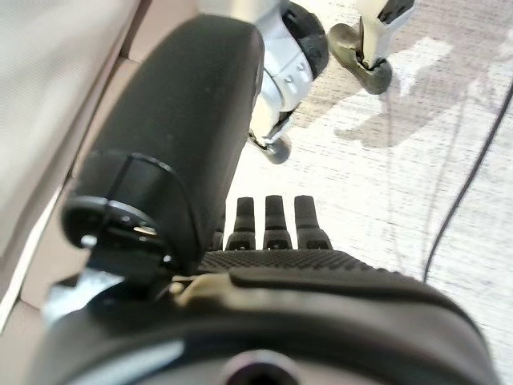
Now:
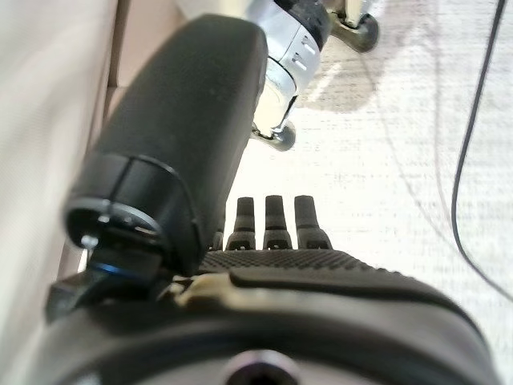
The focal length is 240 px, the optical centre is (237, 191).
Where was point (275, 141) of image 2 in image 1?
[268, 152]
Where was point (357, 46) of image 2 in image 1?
[367, 85]
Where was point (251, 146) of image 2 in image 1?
[247, 151]
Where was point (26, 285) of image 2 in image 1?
out of view
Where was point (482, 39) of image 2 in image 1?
[491, 109]
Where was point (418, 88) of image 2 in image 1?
[417, 139]
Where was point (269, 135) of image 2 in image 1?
[263, 144]
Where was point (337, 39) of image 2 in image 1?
[351, 74]
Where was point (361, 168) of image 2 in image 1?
[343, 201]
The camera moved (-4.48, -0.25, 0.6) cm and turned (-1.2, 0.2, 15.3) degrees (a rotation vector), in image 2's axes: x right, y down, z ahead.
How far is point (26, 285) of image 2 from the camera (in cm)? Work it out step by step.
Match in image 1: out of view, so can't triangulate
Depth ~ 32.7 cm
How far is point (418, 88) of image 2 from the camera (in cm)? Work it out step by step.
Match in image 1: (417, 139)
Lens distortion: small
Corrected for the turn = (417, 139) rotated by (1.2, -0.2, -15.3) degrees = (396, 88)
Shift in x = 396 - 418 = -22 px
Pixels from centre = 396 - 237 = 159 px
Depth = (focal length * move right - pixels from centre * move ahead) / shift = (240 * (-4.48) - 159 * 0.6) / (-22) = (-1075.2 - 95.4) / (-22) = -1170.6 / (-22) = 53.2 cm
